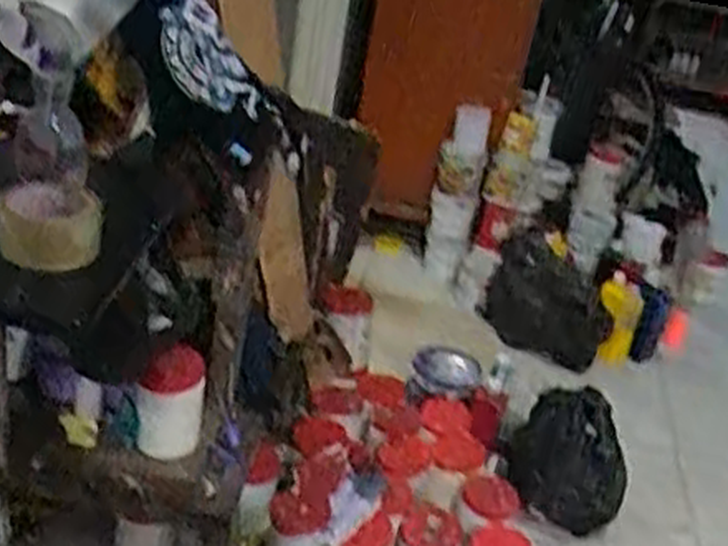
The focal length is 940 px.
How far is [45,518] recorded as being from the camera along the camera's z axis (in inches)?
58.88

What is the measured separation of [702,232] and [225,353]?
1.50 m

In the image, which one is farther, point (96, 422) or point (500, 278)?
point (500, 278)

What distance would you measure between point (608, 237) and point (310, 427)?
41.73 inches

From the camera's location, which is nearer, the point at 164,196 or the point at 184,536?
the point at 164,196

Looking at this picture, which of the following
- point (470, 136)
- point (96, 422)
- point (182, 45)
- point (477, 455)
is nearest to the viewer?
point (182, 45)

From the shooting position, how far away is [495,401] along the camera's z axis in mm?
1880

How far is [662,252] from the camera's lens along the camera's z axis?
104.79 inches

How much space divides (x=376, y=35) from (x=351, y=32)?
3.64 inches

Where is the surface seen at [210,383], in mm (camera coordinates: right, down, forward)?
(-243, 175, 1487)

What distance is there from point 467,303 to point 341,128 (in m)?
0.69

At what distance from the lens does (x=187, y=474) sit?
4.858 ft

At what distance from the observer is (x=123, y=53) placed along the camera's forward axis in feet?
4.19

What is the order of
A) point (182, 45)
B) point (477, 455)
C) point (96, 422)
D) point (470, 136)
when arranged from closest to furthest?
point (182, 45) < point (96, 422) < point (477, 455) < point (470, 136)

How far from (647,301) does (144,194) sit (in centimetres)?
144.6

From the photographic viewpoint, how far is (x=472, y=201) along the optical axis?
253.5 centimetres

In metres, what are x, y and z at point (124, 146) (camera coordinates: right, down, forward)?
(-0.336, -0.178, 1.312)

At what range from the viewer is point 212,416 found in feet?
4.93

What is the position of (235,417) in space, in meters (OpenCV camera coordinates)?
(-0.211, 0.238, 1.540)

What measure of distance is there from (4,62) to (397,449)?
95.5 centimetres

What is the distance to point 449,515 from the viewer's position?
5.369 feet

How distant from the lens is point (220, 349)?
4.914 feet

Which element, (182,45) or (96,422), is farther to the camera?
(96,422)
